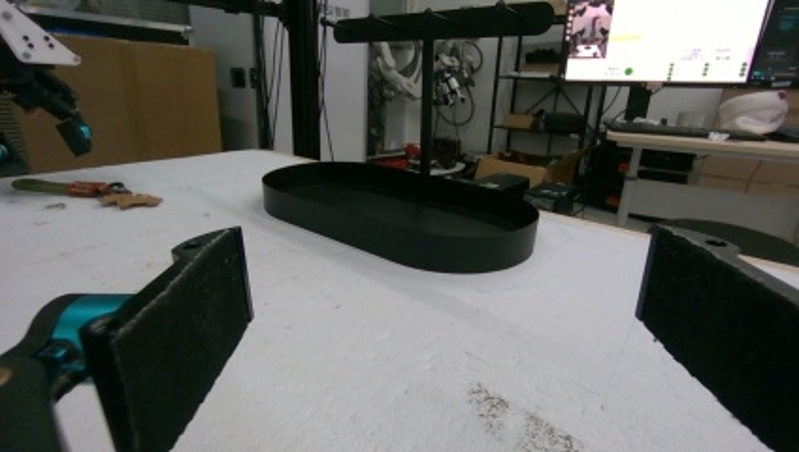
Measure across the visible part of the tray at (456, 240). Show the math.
Actual span ≈ 25.7 cm
Edges: (262, 189), (534, 244)
Span in pixels = sqrt((534 - 262)^2 + (244 - 189)^2) = 278 px
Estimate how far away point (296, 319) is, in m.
0.235
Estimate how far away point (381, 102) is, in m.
3.275
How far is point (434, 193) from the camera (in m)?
0.454
